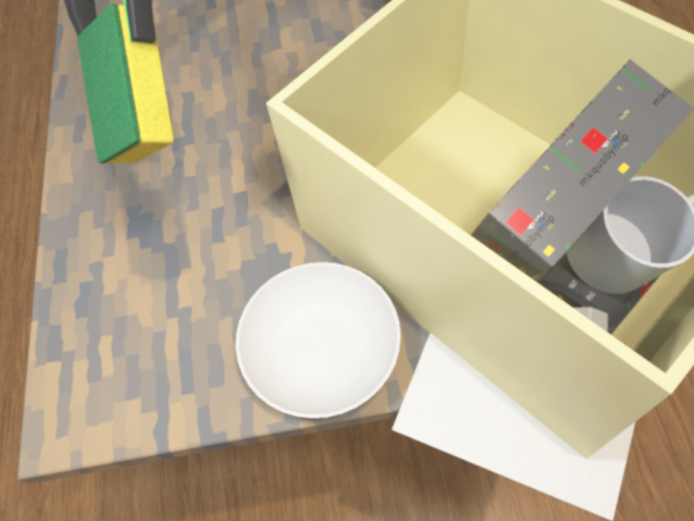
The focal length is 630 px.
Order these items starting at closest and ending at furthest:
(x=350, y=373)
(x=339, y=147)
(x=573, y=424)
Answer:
(x=339, y=147) < (x=573, y=424) < (x=350, y=373)

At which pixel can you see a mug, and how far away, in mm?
(642, 231), 617 mm

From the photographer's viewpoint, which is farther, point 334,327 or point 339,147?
point 334,327

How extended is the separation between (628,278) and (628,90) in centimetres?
16.3

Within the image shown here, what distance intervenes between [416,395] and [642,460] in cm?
95.3

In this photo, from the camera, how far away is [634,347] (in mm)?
658

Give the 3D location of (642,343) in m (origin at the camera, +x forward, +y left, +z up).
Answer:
(0.660, -0.306, -0.086)

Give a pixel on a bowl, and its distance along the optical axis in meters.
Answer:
[318,339], 0.689 meters

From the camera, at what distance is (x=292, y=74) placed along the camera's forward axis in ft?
2.917

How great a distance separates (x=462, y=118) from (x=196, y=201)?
0.362 meters

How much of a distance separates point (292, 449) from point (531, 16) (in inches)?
42.55

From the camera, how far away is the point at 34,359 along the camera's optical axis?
27.94 inches

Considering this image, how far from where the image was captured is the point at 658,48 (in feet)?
1.935

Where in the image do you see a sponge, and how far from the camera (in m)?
(123, 90), 0.458 m

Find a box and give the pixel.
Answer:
[582, 171]

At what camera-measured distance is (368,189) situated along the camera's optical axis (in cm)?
54.2

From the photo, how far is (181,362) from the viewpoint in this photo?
693 millimetres

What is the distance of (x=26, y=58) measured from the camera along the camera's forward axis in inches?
84.33

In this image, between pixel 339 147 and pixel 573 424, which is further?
pixel 573 424

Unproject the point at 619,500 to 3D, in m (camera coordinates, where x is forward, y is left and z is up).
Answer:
(1.332, -0.572, -0.505)

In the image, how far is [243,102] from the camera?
2.859ft
